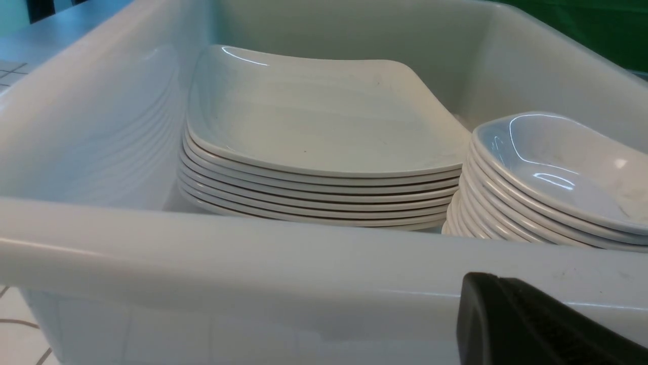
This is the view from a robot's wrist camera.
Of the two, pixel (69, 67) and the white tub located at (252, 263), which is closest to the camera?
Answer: The white tub located at (252, 263)
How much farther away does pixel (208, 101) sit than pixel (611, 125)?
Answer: 5cm
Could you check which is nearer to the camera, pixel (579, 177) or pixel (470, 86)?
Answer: Pixel (579, 177)
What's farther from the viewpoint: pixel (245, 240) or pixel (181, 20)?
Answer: Pixel (181, 20)
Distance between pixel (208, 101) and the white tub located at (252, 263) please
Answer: 29cm
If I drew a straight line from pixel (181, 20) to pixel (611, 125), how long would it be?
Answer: 36cm
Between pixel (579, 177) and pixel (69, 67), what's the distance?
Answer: 32cm
